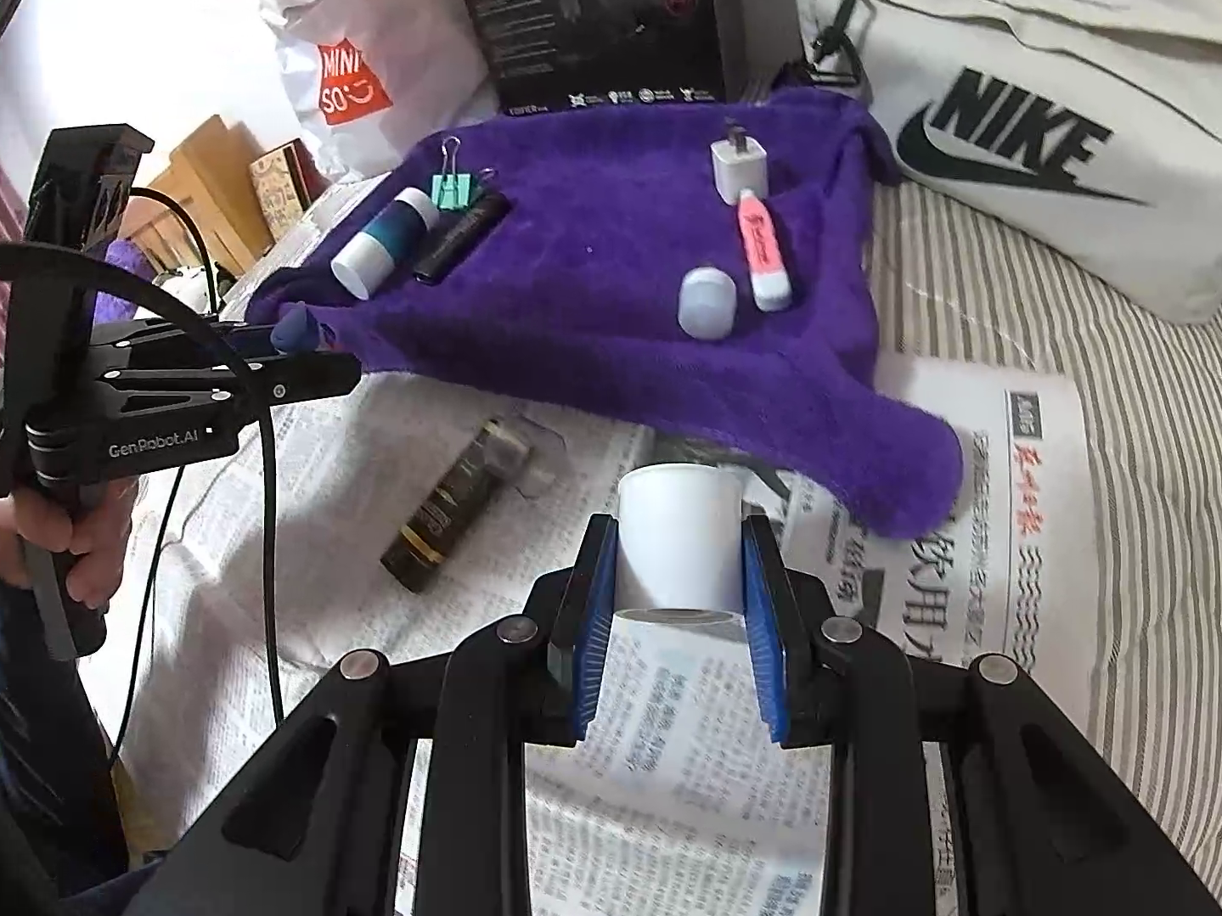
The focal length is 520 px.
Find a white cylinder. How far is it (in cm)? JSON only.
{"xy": [682, 534], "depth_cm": 10.1}
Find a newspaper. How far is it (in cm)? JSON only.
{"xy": [992, 542], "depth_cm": 14.9}
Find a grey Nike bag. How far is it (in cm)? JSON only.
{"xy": [1051, 101], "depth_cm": 16.6}
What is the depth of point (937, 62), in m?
0.197
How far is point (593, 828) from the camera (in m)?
0.111
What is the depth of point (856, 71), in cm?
23.4
